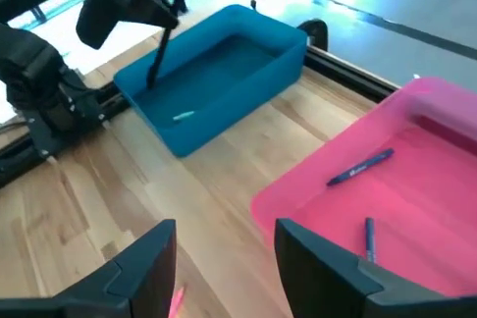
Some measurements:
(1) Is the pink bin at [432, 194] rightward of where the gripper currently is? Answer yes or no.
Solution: Yes
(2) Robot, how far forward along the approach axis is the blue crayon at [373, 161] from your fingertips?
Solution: 26.0 cm
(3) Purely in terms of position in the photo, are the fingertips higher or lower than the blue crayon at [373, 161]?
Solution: Lower
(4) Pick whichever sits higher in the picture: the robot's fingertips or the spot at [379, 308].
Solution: The robot's fingertips
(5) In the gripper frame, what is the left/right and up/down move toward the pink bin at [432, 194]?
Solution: Right by 23.9 cm; down by 8.1 cm
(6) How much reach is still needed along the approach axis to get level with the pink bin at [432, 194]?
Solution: 21.5 cm
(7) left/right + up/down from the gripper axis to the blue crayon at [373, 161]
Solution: Right by 19.3 cm; down by 5.8 cm
